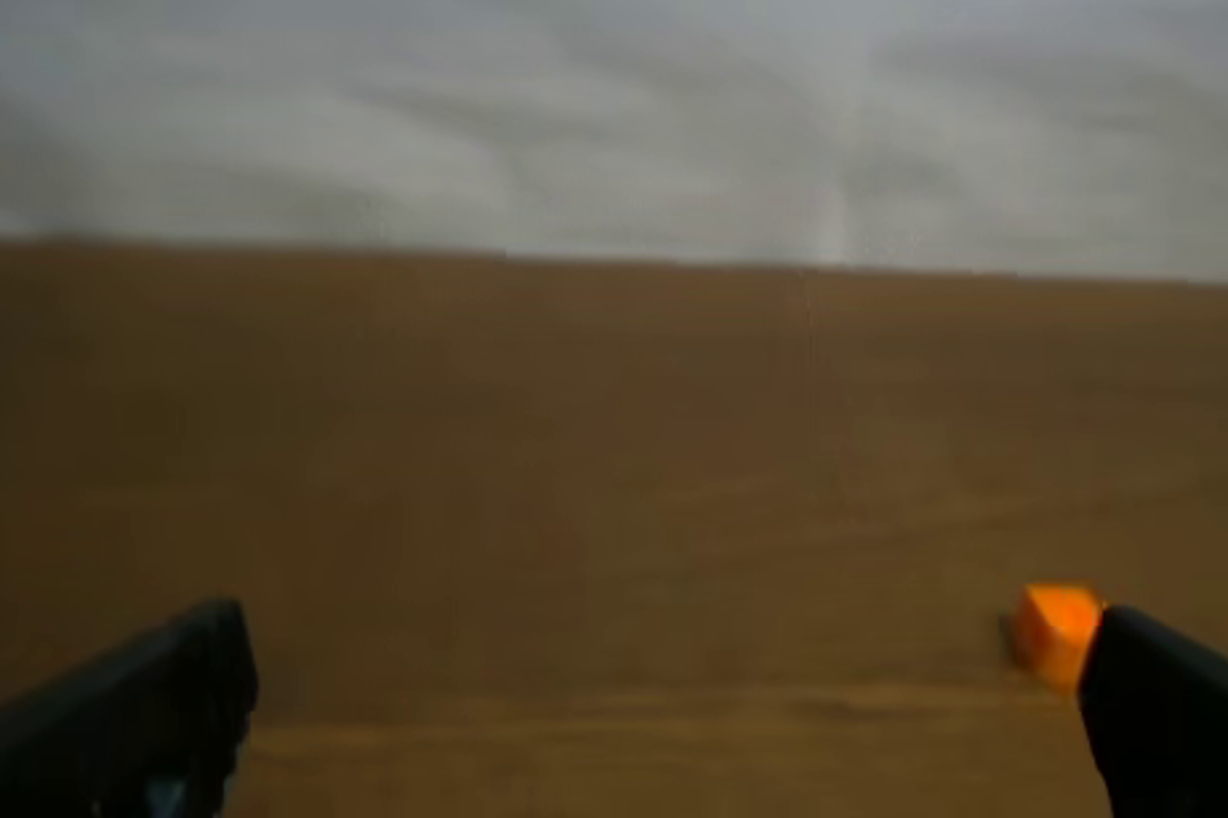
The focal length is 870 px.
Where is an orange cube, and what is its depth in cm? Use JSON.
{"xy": [1056, 627], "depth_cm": 33.6}
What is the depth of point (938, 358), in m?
0.581
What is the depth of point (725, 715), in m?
0.316
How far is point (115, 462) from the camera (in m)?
0.399
